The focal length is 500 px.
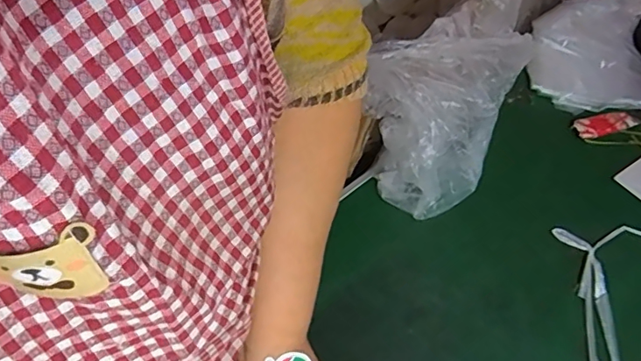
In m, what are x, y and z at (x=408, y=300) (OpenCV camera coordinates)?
(0.079, 0.109, 0.474)

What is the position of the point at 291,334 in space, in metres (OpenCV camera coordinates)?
(-0.020, 0.100, 0.334)

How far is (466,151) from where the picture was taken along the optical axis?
0.466 m

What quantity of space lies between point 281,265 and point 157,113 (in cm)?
16.9

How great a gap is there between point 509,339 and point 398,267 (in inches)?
4.35

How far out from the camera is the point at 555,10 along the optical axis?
692 mm

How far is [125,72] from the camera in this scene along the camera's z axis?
6.99 inches

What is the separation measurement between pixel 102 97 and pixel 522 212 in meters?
0.453

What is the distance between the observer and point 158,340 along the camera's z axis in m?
0.233

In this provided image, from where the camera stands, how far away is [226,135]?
217 mm

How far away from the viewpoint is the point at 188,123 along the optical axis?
0.659ft

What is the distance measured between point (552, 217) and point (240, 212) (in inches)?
15.01

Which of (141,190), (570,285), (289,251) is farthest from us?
(570,285)

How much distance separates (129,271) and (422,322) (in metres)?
0.335

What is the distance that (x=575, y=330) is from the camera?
0.456m

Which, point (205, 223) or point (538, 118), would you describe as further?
point (538, 118)

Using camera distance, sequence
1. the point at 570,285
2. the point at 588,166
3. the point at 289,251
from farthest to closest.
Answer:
1. the point at 588,166
2. the point at 570,285
3. the point at 289,251

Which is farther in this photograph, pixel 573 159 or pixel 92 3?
pixel 573 159

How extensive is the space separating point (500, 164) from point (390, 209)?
13.0 centimetres

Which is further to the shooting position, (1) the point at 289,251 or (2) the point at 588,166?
(2) the point at 588,166

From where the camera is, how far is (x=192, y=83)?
198 millimetres

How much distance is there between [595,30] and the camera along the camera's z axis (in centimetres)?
65.7

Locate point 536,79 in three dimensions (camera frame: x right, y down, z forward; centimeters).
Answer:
(26.3, -12.6, 62.1)
